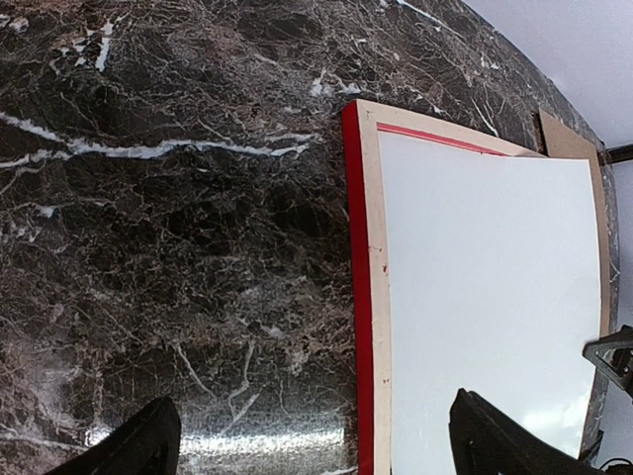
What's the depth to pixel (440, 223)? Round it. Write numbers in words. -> Twenty-six centimetres.
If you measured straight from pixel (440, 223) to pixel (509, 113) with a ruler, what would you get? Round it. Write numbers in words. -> Twenty-two centimetres.
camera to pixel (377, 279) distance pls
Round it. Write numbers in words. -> Twenty-one centimetres.
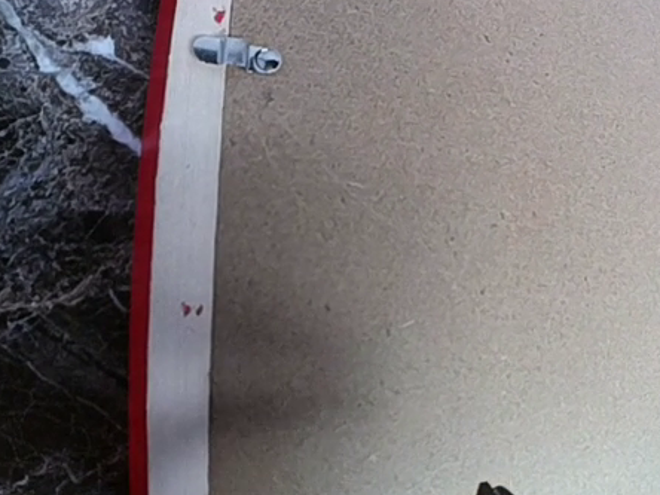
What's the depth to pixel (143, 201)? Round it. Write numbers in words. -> Twelve centimetres.
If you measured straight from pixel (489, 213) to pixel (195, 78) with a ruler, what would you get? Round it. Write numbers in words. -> Ten centimetres.
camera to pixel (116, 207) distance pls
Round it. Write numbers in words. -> Twelve centimetres.
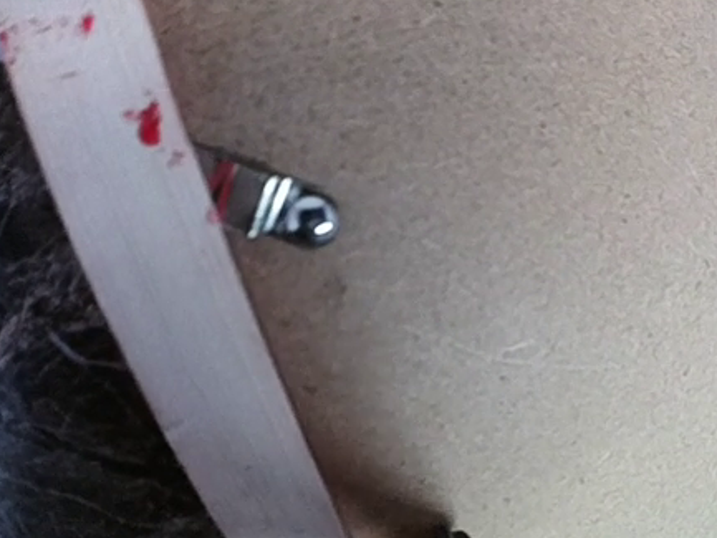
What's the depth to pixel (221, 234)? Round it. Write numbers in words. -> Seven centimetres.
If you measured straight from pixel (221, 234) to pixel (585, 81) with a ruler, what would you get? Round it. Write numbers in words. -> Six centimetres.
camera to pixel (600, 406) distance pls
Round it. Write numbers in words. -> Ten centimetres.
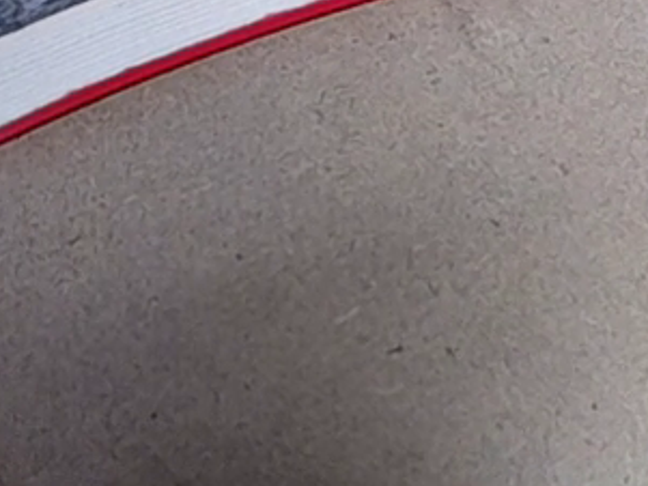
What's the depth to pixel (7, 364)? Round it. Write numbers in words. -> Eleven centimetres.
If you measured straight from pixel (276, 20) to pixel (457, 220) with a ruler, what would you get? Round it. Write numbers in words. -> Five centimetres.
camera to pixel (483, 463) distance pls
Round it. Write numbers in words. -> Twelve centimetres.
